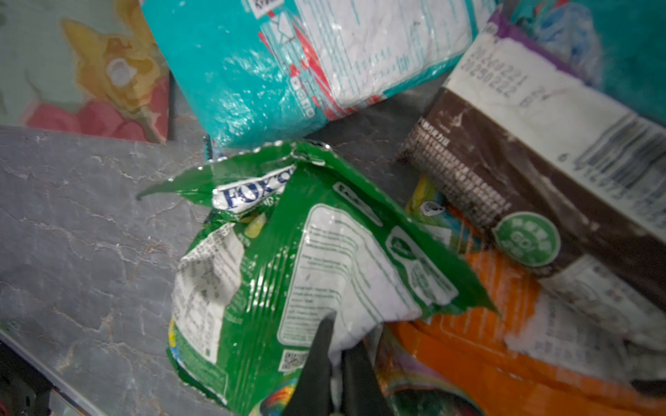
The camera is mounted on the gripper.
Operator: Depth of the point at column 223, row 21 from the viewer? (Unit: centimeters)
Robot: About 8.9cm
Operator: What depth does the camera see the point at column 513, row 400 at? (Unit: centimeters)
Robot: About 7.8cm
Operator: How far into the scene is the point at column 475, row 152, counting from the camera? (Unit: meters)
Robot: About 0.077m
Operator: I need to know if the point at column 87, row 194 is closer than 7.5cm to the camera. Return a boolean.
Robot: False
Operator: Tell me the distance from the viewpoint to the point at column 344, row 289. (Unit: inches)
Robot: About 3.1in
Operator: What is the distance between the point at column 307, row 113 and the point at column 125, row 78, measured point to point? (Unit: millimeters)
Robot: About 103mm
